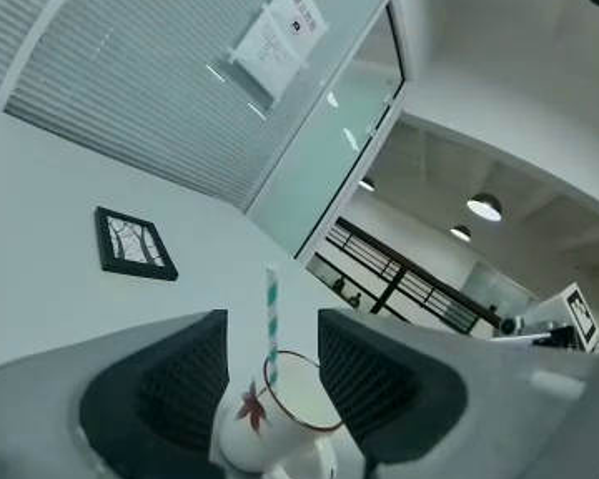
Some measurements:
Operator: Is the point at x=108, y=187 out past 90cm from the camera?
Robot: No.
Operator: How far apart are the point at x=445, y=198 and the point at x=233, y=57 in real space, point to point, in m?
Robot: Roughly 5.141m.
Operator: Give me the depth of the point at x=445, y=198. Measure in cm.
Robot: Roughly 474.7cm.
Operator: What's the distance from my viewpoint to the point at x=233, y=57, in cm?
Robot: Roughly 72.2cm.
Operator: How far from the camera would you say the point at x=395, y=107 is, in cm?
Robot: Roughly 201.1cm.
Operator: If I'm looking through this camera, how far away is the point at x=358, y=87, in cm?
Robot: Roughly 155.7cm.
